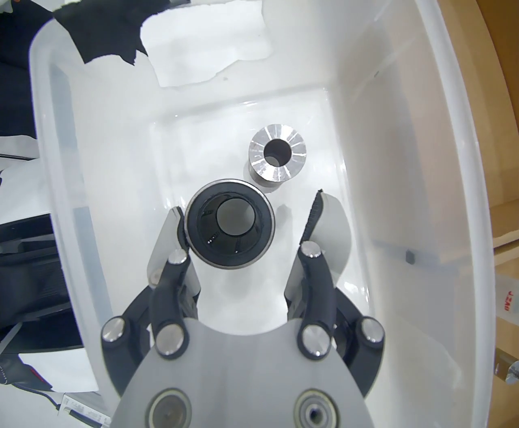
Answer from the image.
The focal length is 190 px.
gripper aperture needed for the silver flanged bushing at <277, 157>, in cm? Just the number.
4
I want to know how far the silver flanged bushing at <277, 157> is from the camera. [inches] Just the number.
5
